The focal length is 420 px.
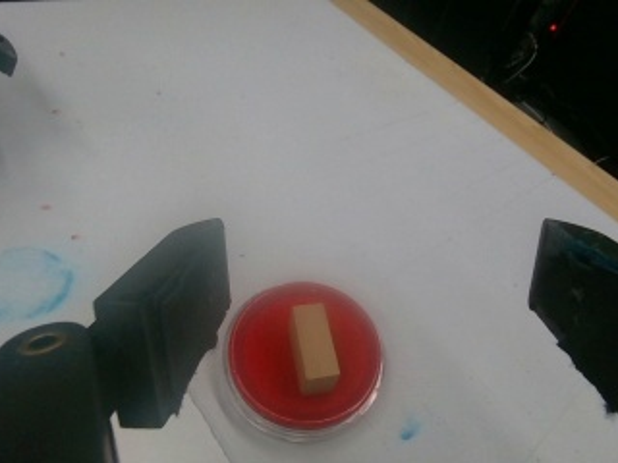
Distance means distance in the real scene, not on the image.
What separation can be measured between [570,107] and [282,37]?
5.356 feet

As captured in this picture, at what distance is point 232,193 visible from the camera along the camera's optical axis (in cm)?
28.6

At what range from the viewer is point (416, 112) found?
1.270 ft

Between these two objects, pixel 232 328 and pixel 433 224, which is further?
pixel 433 224

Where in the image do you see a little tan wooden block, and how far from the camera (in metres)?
[313, 348], 0.184 metres

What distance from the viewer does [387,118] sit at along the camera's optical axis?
0.373 meters

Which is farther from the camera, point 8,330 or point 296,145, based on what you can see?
point 296,145

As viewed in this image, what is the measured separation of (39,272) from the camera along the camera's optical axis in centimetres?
23.0

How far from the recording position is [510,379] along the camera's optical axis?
8.94 inches

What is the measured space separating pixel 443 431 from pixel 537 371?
0.074 metres

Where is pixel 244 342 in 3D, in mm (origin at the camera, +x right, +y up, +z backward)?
(-31, -54, -208)

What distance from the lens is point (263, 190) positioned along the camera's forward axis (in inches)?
11.50

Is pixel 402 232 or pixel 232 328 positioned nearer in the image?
pixel 232 328

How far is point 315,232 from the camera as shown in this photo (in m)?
0.275

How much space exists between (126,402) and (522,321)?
0.249 m

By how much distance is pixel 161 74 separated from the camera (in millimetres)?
360

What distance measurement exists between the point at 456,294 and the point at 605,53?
171.2cm

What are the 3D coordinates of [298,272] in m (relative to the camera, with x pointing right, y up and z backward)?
(-0.006, -0.025, -0.253)
